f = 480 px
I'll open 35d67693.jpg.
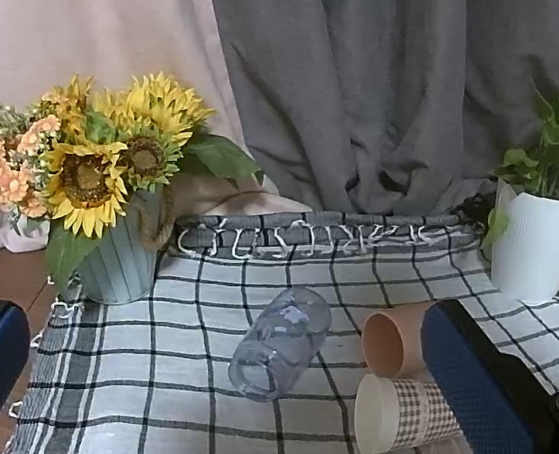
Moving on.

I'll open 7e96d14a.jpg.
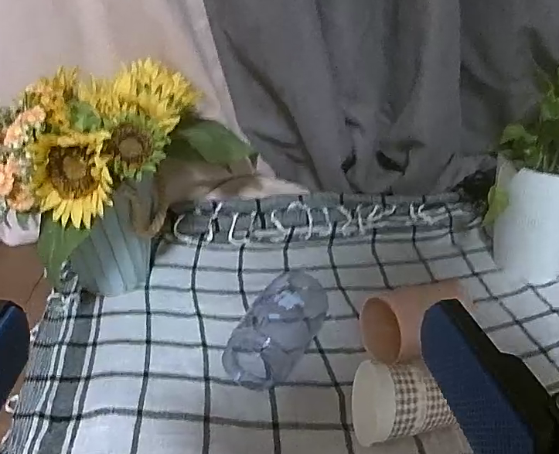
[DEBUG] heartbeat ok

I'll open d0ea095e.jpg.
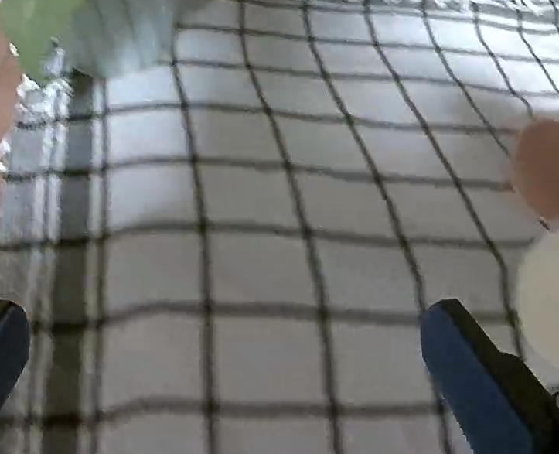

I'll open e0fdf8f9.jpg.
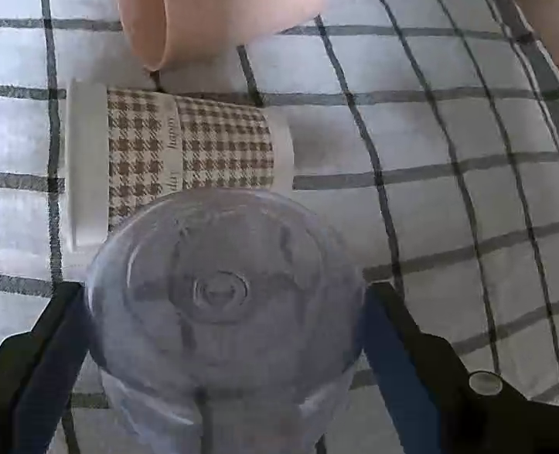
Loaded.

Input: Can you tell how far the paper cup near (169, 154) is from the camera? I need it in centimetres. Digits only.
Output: 17.4
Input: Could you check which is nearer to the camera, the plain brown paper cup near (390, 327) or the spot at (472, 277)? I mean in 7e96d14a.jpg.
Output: plain brown paper cup near (390, 327)
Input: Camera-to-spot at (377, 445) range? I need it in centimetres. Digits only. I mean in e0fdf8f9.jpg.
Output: 22.7
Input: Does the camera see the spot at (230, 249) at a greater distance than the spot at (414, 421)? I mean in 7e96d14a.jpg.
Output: Yep.
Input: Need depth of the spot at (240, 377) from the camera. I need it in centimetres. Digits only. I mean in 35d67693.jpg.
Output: 47.0
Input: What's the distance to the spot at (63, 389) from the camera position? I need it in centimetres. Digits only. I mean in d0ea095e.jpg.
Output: 22.1
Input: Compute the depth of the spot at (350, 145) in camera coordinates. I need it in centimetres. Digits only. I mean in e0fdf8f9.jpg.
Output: 27.2
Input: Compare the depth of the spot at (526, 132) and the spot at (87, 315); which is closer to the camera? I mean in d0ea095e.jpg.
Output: spot at (87, 315)
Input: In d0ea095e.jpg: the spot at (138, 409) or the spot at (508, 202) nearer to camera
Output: spot at (138, 409)
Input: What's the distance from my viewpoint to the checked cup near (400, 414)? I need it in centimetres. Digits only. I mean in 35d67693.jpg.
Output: 36.1
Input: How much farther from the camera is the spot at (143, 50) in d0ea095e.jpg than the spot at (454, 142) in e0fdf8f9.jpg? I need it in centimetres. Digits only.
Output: 4.8
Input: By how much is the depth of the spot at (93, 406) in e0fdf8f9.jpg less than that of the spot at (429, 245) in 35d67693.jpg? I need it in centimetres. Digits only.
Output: 52.7
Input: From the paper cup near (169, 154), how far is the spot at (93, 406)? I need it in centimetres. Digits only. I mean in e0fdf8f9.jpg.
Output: 12.0
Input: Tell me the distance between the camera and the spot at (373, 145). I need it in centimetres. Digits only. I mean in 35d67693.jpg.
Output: 67.6
